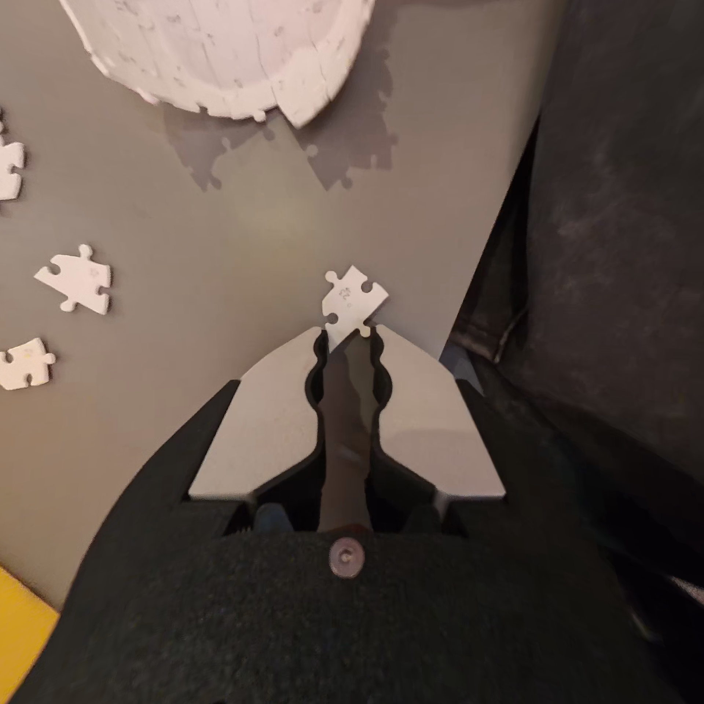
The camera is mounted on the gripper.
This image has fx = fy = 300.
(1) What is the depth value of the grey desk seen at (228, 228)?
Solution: approx. 0.152 m
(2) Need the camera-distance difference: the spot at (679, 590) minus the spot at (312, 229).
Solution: approx. 0.064 m
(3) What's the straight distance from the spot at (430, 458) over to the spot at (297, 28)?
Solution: approx. 0.196 m
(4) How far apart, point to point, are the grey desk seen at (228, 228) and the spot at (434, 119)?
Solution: approx. 0.117 m
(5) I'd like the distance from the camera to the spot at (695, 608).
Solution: approx. 0.206 m
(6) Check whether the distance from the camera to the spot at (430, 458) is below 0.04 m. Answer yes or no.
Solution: no
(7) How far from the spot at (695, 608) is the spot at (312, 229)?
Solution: approx. 0.358 m
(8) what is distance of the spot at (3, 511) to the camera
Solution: approx. 0.159 m
